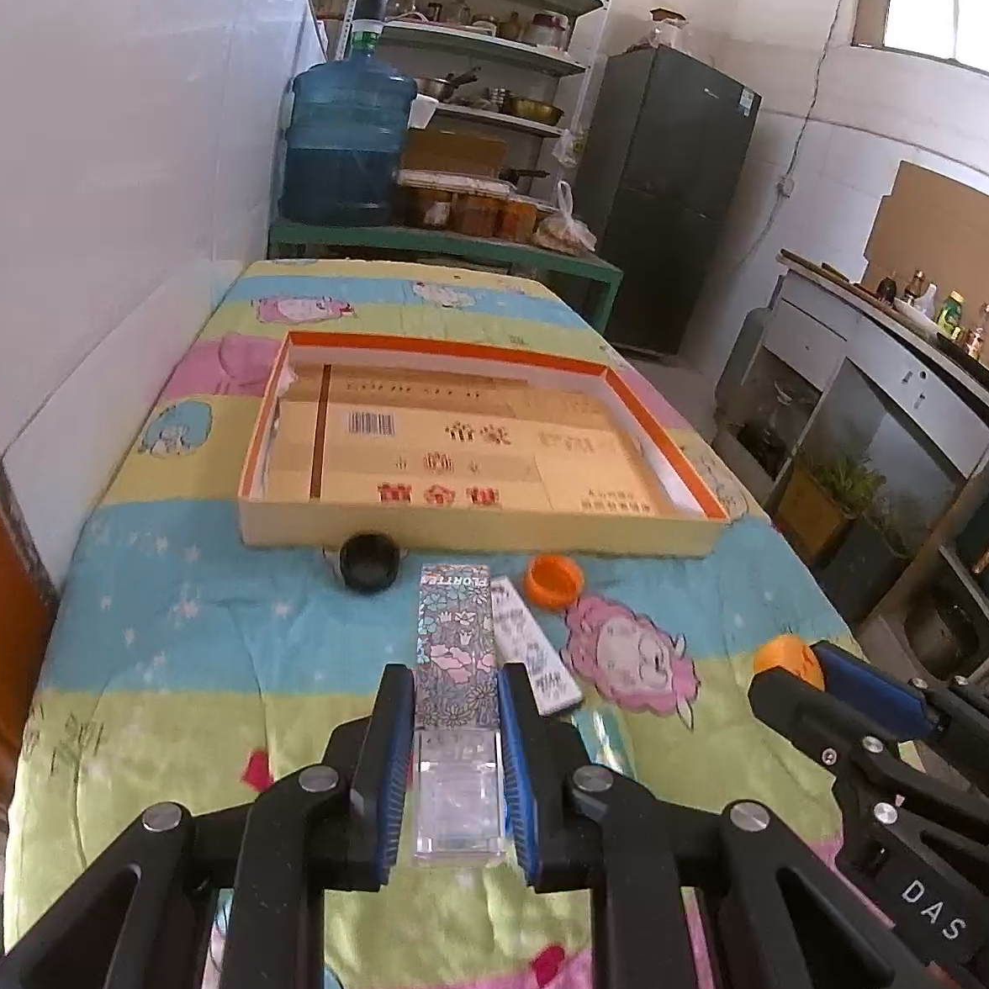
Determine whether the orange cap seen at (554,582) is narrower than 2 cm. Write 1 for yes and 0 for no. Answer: 0
